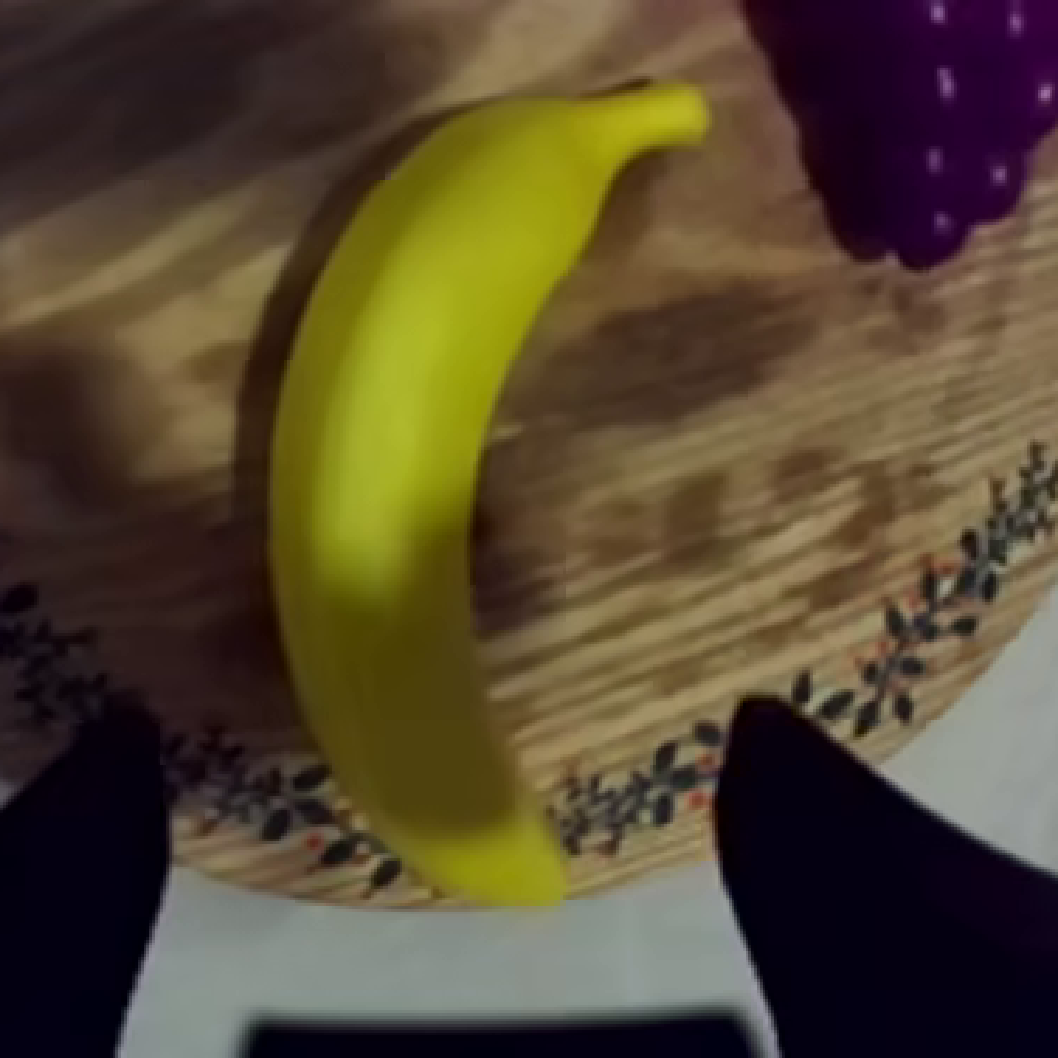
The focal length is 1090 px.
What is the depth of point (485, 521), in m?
0.212
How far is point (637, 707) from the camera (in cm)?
22.5
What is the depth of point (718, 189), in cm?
20.5
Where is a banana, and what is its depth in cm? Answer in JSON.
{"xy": [465, 237], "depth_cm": 16.4}
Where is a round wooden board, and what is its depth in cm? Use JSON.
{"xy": [12, 192], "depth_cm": 17.1}
